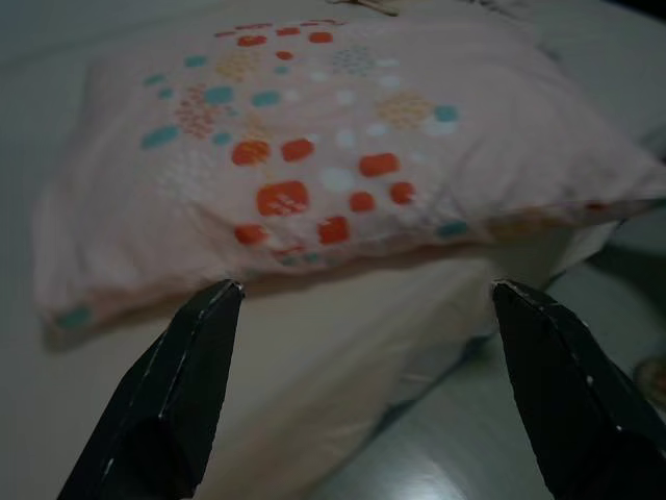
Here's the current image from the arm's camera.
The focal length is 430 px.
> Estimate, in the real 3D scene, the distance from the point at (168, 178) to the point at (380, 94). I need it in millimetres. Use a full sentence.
A straight line from the point at (168, 178) to the point at (380, 94) would be 231mm long.
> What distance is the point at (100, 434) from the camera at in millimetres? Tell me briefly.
The point at (100, 434) lies at roughly 65mm from the camera.
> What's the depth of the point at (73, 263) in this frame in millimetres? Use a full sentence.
From where the picture was taken, the point at (73, 263) is about 388mm away.
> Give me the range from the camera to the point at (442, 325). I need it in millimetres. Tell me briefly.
The depth at the point at (442, 325) is 497mm.
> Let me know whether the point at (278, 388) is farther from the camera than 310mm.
Yes.
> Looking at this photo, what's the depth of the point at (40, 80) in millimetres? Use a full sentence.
From the viewpoint of this photo, the point at (40, 80) is 806mm away.
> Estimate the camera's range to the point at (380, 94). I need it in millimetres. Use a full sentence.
The picture puts the point at (380, 94) at a depth of 450mm.
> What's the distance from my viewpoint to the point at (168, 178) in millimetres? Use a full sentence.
The distance between the lens and the point at (168, 178) is 396mm.
